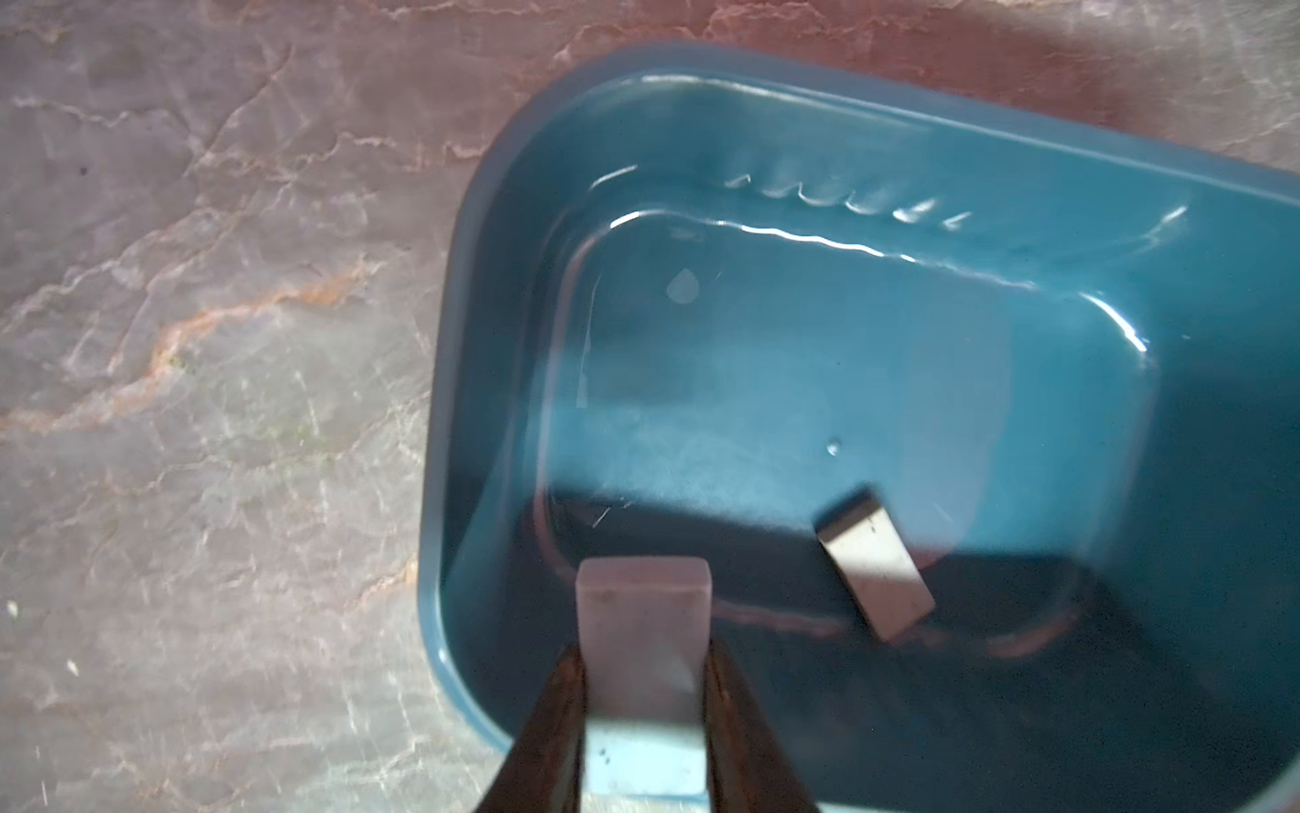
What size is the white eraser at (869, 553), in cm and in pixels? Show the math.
Physical span ≈ 4.8 cm
Edge pixels: (846, 513), (911, 626)
Span in pixels = sqrt((911 - 846)^2 + (626 - 513)^2) = 130 px
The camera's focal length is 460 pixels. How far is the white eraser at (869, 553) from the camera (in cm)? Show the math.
Depth = focal length * physical span / span in pixels = 460 * 4.8 / 130 = 17.0 cm
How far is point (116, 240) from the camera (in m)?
0.154
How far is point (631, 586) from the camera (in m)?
0.086
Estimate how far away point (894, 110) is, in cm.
9.4
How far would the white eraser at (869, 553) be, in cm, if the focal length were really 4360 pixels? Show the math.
Depth = focal length * physical span / span in pixels = 4360 * 4.8 / 130 = 161.0 cm
